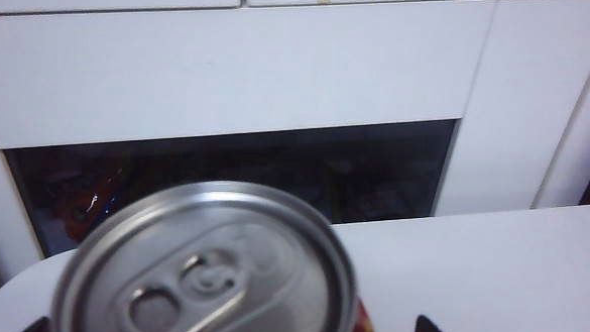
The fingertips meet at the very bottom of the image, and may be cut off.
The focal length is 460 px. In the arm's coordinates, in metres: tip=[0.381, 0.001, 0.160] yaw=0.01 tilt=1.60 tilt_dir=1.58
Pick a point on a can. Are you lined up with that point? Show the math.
Can: at (214, 287)
Going straight down, the gripper lands at: (230, 328)
Offset right in the image: about -0.001 m
Offset up in the image: about -0.005 m, ignoring height (the point only appears above the landing spot because of the viewpoint)
Image right, in the arm's axes = (cos(yaw), sin(yaw)) = (cos(0.01), sin(0.01)) = (1.000, 0.010)
Image up, in the arm's axes = (-sin(yaw), cos(yaw)) = (-0.010, 1.000)
Move = offset right * image right + offset up * image up = -0.001 * (1.000, 0.010) + (-0.005) * (-0.010, 1.000) = (-0.001, -0.005) m
New position = tip + move = (0.381, 0.001) + (-0.001, -0.005) = (0.380, -0.004) m
Distance to move = sqrt((-0.001)^2 + (-0.005)^2) = 0.005 m
Lined up (within 0.02 m)? 0.005 < 0.02, so yes
